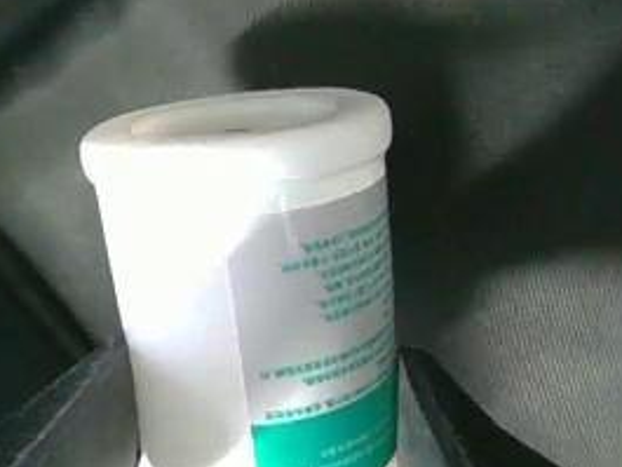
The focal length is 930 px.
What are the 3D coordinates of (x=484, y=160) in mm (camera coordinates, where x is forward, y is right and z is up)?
(153, 29, 12)

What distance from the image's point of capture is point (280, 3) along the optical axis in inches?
6.07

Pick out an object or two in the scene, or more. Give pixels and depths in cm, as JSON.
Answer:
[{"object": "green label", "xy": [329, 444], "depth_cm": 13.3}]

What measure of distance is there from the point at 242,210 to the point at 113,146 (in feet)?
0.066

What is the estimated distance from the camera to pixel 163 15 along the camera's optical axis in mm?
171

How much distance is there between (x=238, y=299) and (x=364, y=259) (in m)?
0.019

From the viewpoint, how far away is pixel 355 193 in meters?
0.125

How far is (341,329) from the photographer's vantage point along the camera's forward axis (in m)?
0.130

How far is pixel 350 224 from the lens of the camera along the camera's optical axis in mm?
126

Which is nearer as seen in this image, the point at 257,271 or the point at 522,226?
the point at 257,271

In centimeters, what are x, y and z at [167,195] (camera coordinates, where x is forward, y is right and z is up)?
(12.0, -1.9, 0.5)

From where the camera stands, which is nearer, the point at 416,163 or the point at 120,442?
the point at 120,442

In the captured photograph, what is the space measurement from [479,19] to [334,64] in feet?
0.094

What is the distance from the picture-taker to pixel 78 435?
0.350 ft

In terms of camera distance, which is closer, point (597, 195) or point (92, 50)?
point (597, 195)

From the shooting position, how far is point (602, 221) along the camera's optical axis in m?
0.149

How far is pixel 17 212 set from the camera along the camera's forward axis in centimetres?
23.4

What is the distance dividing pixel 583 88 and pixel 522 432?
0.085 m
